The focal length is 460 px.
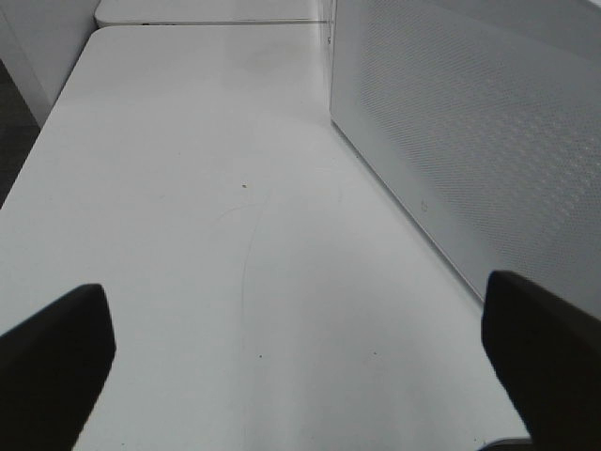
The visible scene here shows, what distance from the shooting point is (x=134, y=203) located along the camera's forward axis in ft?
1.547

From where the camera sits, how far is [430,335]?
0.373 metres

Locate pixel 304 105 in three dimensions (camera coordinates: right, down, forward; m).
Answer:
(0.007, -0.122, 0.568)

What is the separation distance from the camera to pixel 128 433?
331 millimetres

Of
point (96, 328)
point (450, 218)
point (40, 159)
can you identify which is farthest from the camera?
point (40, 159)

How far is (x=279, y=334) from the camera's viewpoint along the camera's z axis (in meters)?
0.376

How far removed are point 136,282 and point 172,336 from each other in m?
0.065

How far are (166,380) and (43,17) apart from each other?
466 millimetres

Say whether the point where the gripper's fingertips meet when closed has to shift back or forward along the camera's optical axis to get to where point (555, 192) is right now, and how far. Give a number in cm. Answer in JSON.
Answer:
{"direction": "forward", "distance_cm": 15.8}

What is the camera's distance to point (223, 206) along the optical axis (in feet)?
1.528

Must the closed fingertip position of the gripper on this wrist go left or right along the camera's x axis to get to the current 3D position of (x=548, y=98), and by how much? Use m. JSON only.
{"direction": "right", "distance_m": 0.140}

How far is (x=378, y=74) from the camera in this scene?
41.7 centimetres

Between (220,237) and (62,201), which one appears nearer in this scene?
(220,237)

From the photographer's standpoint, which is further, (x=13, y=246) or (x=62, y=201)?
(x=62, y=201)

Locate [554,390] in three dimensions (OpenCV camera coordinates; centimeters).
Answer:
(5.1, 3.7, 9.4)

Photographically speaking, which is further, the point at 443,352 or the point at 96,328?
the point at 443,352

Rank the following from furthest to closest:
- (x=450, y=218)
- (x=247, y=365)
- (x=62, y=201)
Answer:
(x=62, y=201) > (x=450, y=218) > (x=247, y=365)

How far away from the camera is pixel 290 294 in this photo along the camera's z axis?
40.0 cm

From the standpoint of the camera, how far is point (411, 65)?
367mm

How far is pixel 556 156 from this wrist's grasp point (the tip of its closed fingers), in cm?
21.9

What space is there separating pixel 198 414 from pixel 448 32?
32.1 centimetres

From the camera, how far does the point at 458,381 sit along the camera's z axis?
349mm

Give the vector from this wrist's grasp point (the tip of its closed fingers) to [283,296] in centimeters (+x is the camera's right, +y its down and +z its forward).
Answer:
(-1.3, 4.7, 27.8)

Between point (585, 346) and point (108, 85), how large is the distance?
0.627m

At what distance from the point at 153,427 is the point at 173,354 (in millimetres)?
53

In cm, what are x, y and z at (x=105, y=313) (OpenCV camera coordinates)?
(-4.9, 2.8, 11.9)

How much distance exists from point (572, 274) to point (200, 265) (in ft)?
0.952
